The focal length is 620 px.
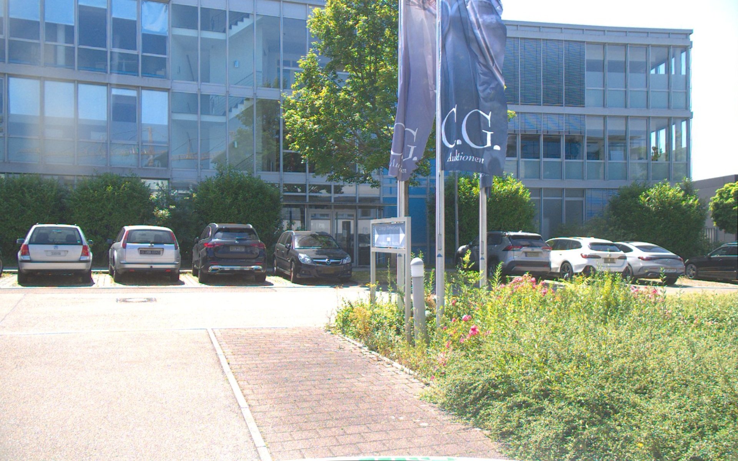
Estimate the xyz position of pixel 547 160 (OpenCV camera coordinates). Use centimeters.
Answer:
(883, -326, 3179)

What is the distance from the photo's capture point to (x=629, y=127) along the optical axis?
1275 inches

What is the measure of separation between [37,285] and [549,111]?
2462 cm

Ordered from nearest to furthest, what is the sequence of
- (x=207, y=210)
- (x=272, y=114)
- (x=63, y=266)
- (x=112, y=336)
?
(x=112, y=336) < (x=63, y=266) < (x=207, y=210) < (x=272, y=114)

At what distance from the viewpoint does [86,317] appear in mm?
10828

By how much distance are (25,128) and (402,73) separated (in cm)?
2024

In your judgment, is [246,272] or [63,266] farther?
[246,272]

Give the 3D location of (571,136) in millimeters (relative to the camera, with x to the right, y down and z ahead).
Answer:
(10755, -4717, 33951)

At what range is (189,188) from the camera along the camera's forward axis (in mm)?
26734

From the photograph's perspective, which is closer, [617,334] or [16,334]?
[617,334]

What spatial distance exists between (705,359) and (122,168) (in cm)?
2493

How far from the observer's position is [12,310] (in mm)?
11279

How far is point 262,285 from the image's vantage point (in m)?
17.3

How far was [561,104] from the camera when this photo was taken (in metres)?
31.9

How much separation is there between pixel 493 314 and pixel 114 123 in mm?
23075

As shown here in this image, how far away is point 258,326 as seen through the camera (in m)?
10.5

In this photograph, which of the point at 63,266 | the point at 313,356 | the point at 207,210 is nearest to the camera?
the point at 313,356

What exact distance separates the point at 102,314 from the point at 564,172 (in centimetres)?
2564

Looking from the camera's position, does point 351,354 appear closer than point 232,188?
Yes

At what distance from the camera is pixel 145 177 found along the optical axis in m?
25.8

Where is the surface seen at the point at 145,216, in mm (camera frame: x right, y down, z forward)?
(-8308, -361, 22502)

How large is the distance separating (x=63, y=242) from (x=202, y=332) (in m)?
8.19

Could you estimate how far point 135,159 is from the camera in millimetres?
25950
